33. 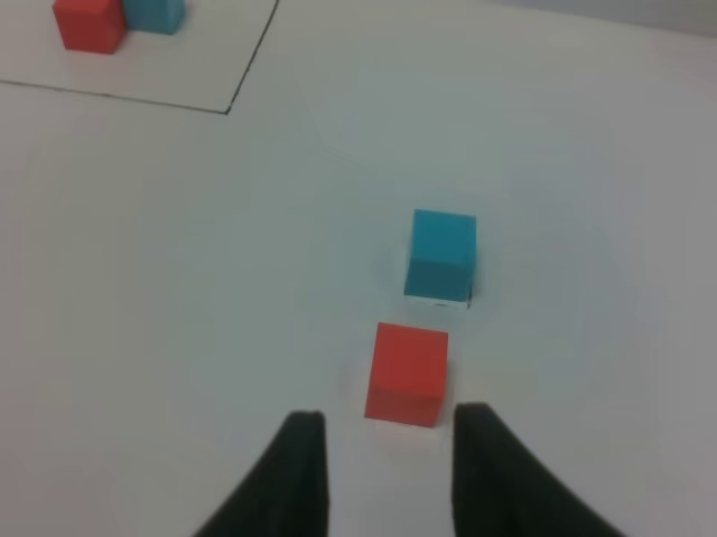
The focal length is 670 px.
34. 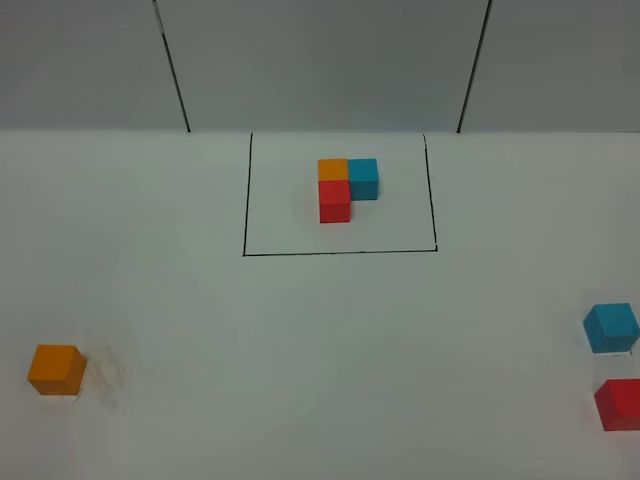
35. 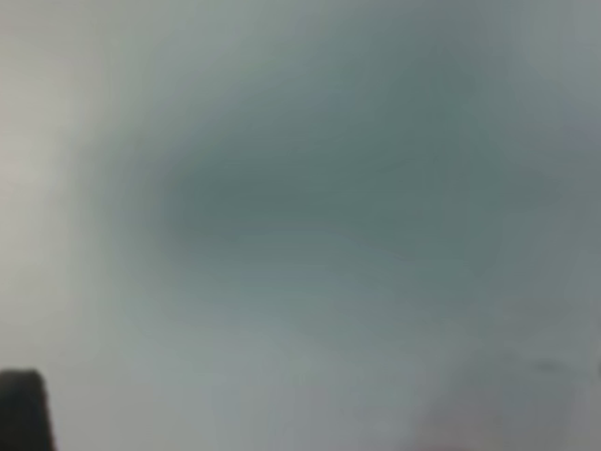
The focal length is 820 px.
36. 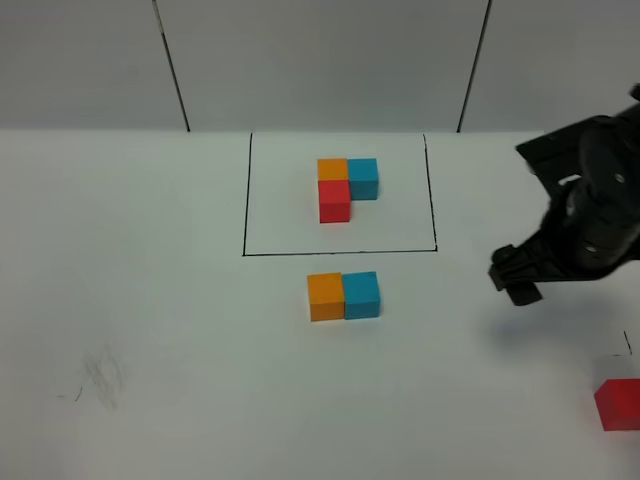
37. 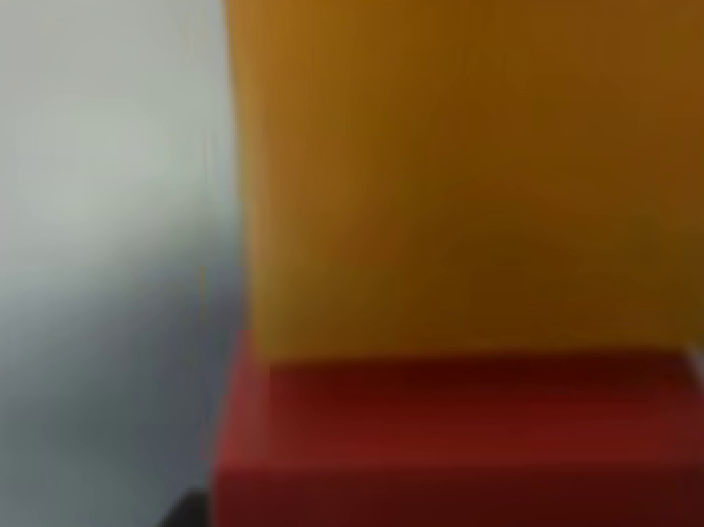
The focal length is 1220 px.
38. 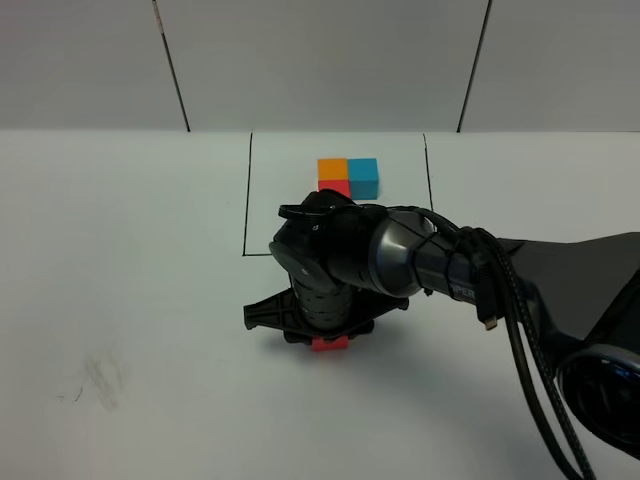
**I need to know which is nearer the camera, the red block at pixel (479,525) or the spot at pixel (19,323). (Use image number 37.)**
red block at pixel (479,525)

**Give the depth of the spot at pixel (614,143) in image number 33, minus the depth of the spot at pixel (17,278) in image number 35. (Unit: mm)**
312

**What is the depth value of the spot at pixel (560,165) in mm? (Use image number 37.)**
95

